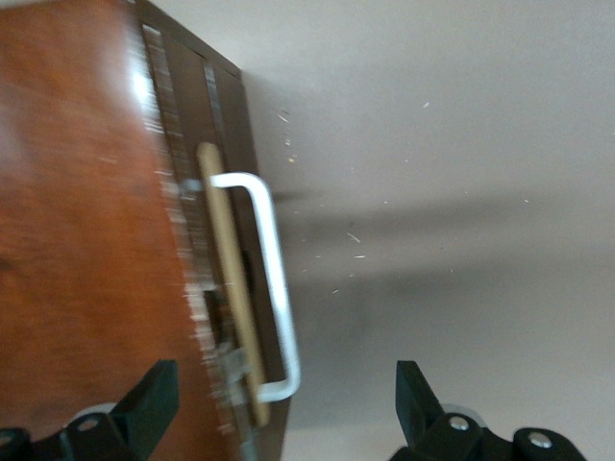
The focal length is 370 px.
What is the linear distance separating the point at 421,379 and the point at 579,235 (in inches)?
13.95

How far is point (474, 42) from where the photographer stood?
346 mm

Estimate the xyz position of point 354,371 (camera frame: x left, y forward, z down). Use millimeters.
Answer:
(-52, 442, 162)

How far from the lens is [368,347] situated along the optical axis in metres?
0.43

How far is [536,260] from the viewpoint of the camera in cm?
39.5

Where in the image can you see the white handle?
[269, 279]

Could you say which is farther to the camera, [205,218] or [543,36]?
[543,36]

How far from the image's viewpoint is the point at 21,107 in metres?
0.18

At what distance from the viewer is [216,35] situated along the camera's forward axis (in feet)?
1.17

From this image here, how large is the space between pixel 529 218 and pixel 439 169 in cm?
10.9

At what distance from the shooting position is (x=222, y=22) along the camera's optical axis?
35.3cm

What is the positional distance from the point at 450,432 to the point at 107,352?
18.8 centimetres

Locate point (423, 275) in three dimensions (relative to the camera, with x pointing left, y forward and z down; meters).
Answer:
(-0.123, 0.407, 0.044)

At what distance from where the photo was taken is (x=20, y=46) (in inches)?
6.68

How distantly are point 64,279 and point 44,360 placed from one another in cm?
5.6

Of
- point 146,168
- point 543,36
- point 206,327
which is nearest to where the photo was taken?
point 146,168

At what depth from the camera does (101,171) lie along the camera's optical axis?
0.598 ft
